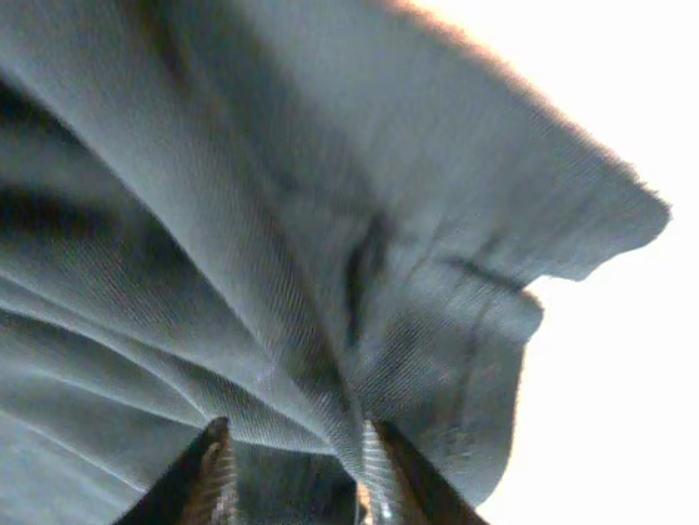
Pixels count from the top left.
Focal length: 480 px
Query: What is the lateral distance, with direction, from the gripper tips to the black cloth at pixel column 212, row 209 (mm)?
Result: Approximately 23 mm left.
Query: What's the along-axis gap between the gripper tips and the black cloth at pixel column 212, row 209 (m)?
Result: The black cloth at pixel column 212, row 209 is 0.034 m ahead.
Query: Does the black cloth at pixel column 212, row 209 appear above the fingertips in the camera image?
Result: Yes.
